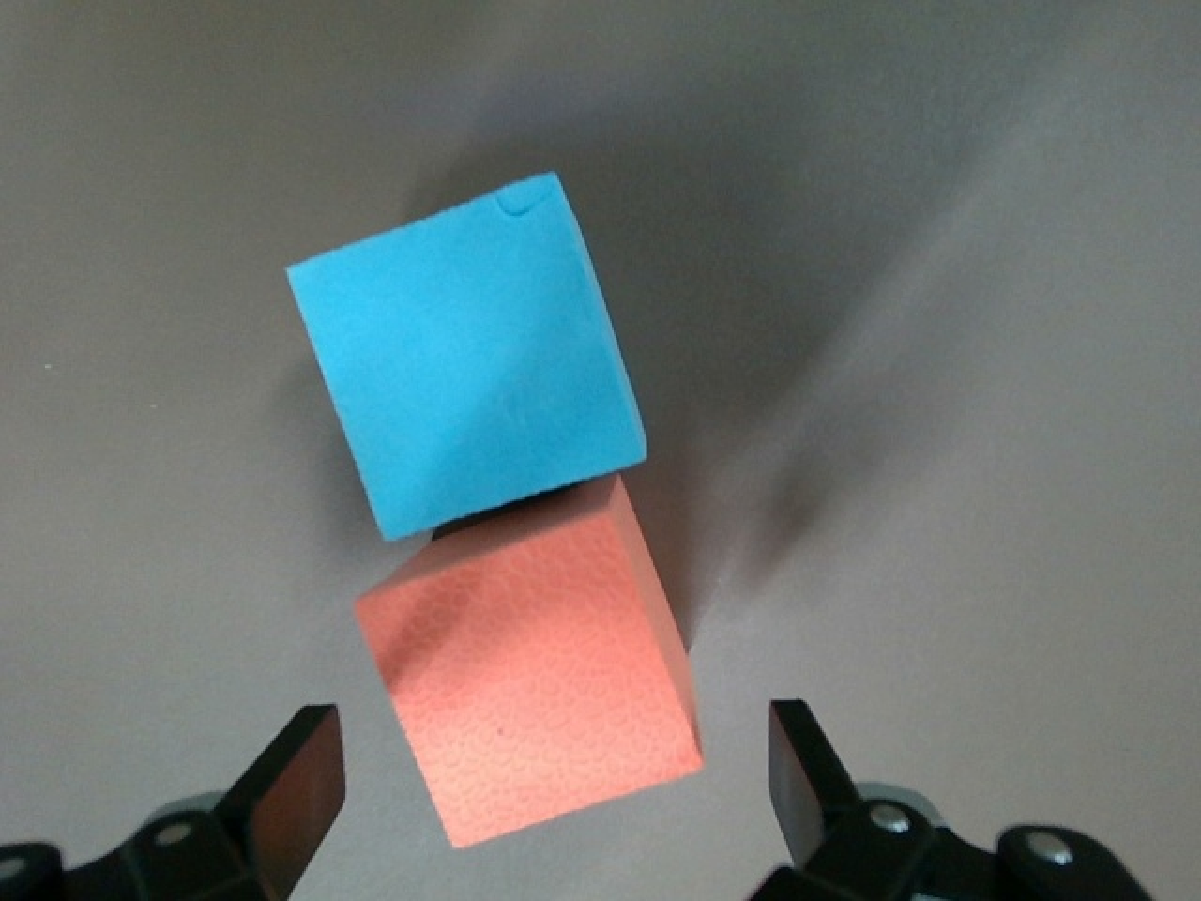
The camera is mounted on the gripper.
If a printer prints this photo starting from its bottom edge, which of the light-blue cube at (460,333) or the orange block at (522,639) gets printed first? the orange block
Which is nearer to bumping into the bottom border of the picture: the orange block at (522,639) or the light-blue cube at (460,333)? the orange block
